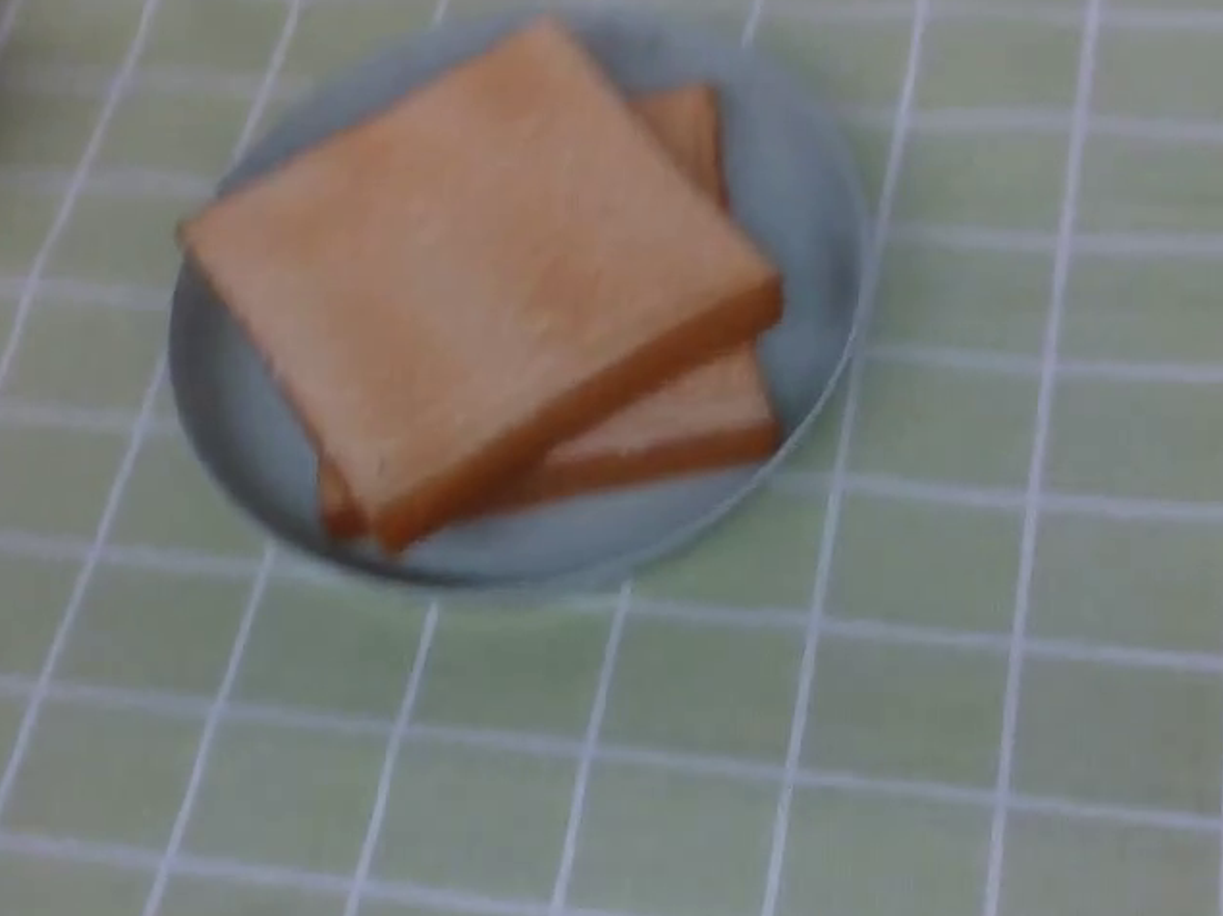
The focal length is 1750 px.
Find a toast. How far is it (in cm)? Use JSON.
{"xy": [481, 270], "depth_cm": 44.8}
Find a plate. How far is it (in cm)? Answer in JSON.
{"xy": [575, 544], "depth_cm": 44.1}
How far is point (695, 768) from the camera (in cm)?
41.0
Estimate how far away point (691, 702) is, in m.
0.42
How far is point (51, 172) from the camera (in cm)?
54.5
